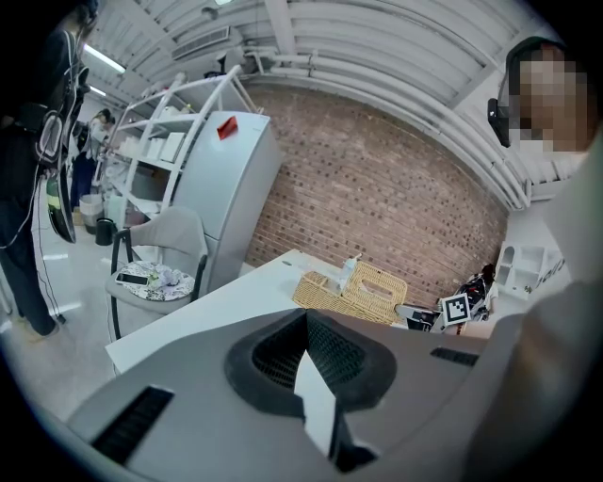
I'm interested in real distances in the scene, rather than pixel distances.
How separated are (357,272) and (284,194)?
1149 mm

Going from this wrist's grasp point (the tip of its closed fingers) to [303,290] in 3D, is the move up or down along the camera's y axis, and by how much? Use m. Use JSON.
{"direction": "down", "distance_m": 0.104}

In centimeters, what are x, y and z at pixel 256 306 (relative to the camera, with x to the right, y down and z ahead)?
(-12.3, 17.6, 33.8)

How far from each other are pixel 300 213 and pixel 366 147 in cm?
97.3

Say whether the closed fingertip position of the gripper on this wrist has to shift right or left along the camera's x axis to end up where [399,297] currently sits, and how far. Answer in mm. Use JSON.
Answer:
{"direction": "right", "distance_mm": 266}

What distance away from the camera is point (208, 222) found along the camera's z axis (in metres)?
0.811

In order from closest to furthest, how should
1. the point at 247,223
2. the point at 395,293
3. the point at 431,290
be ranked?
the point at 395,293 → the point at 247,223 → the point at 431,290

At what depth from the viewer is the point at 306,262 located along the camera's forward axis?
961 millimetres

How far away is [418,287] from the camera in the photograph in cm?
127.8

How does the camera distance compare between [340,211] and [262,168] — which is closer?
[262,168]

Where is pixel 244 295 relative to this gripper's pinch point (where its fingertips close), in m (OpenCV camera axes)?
(-0.171, 0.101, 0.248)

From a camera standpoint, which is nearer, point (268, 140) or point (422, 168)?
point (268, 140)

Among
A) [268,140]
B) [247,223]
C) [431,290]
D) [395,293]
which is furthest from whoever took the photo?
[431,290]

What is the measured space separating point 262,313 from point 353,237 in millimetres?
1171

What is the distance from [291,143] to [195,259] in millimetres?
1363

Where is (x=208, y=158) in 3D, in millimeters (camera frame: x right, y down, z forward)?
(-638, -538, 773)

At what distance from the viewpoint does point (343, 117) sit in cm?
123.2

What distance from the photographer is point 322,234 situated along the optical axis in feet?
4.425

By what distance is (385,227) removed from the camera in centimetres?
128.0

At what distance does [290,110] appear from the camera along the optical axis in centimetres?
128.0

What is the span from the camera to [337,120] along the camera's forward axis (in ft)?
4.074

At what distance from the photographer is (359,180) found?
1.274 metres

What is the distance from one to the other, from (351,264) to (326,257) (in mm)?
526

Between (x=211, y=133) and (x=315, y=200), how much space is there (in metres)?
1.018

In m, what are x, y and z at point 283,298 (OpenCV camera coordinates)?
(-0.066, 0.189, 0.424)

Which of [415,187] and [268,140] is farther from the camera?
[415,187]

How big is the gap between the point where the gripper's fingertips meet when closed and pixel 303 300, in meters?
0.336
